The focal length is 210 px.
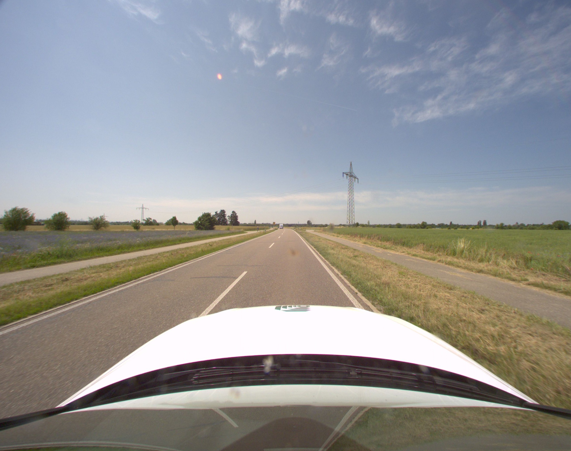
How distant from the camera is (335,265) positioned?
25.6 ft

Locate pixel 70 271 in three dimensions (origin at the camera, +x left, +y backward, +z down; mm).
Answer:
(8026, -7820, 1701)

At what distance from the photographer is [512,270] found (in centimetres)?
762

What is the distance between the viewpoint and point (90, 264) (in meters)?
9.86

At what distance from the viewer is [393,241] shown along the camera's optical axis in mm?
18658

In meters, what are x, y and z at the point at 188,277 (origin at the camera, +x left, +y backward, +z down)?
(3.07, -6.46, 1.60)

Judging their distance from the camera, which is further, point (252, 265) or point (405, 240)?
point (405, 240)

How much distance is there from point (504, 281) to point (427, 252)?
667cm

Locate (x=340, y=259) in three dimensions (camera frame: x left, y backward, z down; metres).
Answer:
(-2.08, -8.70, 1.42)

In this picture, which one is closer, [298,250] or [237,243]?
[298,250]

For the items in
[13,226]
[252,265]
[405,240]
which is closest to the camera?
[252,265]

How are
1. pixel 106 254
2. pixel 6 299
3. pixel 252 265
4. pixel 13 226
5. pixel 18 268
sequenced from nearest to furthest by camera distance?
pixel 6 299, pixel 252 265, pixel 18 268, pixel 106 254, pixel 13 226

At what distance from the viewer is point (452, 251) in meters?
11.7

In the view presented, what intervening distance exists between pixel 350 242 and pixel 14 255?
22.6 meters

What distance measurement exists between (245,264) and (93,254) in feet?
35.0

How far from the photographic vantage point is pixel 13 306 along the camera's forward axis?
403 centimetres

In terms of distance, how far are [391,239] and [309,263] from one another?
13.9 metres

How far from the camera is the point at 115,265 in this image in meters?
8.56

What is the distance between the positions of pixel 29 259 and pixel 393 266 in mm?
15982

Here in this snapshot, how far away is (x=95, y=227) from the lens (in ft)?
188

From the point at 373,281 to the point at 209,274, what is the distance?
4.91 metres

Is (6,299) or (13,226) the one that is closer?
(6,299)

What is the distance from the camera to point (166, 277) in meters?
6.57
